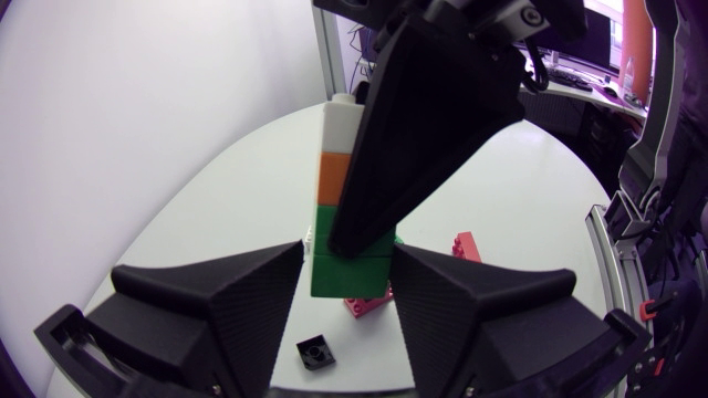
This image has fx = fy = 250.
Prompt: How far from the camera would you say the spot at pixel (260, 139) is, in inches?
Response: 26.4 inches

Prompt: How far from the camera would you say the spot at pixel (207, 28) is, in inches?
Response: 21.1 inches

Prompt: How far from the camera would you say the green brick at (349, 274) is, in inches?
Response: 3.7 inches

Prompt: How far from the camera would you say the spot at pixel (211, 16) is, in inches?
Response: 21.0 inches

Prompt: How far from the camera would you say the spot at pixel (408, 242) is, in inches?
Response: 13.3 inches

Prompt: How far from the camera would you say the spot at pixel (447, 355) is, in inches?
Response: 2.4 inches

